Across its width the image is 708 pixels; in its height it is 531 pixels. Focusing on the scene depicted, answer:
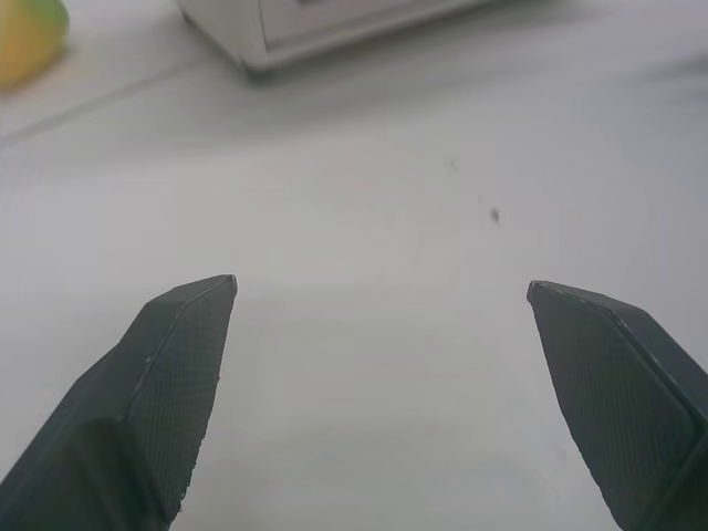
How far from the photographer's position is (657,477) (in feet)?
0.202

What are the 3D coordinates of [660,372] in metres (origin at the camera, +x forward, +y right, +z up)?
(0.062, 0.044, -0.015)

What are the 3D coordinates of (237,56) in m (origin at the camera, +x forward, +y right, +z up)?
(0.250, -0.068, 0.122)

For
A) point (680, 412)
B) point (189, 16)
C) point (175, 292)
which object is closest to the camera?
point (680, 412)

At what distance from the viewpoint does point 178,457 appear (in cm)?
6.9

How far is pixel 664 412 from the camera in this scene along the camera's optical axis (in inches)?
2.39

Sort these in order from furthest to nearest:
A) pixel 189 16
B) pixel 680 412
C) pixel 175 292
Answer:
pixel 189 16, pixel 175 292, pixel 680 412

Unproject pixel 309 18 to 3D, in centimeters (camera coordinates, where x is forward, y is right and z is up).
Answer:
(23.8, -2.5, 13.7)

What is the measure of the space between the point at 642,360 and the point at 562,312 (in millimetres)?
23

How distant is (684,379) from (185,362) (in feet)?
0.249

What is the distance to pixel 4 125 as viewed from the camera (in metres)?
0.252

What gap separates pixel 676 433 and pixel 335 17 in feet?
0.843

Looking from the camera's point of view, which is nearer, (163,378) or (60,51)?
(163,378)

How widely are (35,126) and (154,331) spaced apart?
0.257 metres

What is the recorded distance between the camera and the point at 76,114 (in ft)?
0.856

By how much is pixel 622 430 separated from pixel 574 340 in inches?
0.74

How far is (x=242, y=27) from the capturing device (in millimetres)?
227

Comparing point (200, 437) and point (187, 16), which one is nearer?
point (200, 437)

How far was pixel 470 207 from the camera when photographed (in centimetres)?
19.2

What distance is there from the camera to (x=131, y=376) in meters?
0.062

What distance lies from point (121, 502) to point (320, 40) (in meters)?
0.252

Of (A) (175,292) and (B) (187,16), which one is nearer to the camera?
(A) (175,292)

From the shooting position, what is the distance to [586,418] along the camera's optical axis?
0.077m
